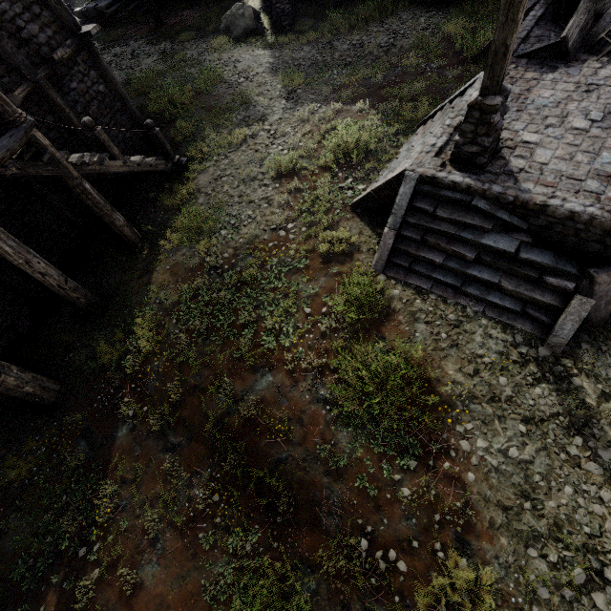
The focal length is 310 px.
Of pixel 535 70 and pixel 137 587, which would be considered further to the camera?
pixel 535 70

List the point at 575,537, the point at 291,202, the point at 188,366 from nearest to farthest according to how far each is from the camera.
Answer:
the point at 575,537
the point at 188,366
the point at 291,202

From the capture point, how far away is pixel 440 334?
20.3 ft

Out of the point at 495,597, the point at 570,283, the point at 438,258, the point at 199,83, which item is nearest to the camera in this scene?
the point at 495,597

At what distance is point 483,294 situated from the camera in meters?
6.20

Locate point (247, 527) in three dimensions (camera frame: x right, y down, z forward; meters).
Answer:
(-1.09, 4.19, 5.77)

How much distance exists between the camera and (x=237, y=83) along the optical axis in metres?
13.3

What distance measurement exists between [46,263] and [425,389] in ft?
28.8

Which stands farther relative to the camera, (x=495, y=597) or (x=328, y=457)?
(x=328, y=457)

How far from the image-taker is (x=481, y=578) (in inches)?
168

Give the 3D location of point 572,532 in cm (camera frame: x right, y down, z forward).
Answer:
(382, 324, 437)

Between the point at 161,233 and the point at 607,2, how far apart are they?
43.5ft

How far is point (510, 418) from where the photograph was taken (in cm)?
523

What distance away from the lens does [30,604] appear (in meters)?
5.52

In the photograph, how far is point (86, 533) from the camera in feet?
19.7

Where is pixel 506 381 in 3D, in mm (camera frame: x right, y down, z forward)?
(3623, 1368, 5508)

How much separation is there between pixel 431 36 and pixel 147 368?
16.1 metres

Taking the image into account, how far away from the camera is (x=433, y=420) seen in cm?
538

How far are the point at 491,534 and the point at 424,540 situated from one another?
0.97m

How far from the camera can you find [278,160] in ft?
32.7

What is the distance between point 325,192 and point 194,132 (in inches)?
283

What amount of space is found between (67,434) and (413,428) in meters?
7.68

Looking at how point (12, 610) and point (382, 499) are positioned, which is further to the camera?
point (12, 610)
